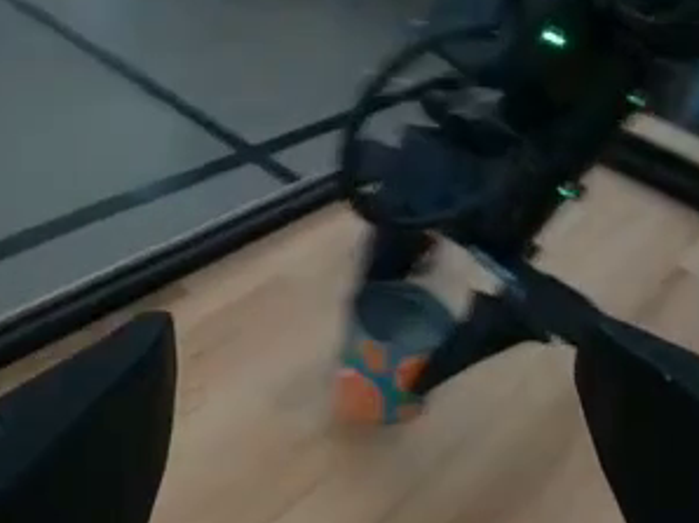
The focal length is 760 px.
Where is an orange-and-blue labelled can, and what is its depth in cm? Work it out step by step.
Position in the image: (402, 324)
Endpoints: (375, 424), (412, 283)
Span in pixels = sqrt((412 - 375)^2 + (424 - 283)^2) = 146 px
Real span: about 8.9 cm
Distance from the camera = focal length * real span / span in pixels = 760 * 8.9 / 146 = 46.3 cm
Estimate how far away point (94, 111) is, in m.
2.493
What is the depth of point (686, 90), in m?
3.321
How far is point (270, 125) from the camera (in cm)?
262.9
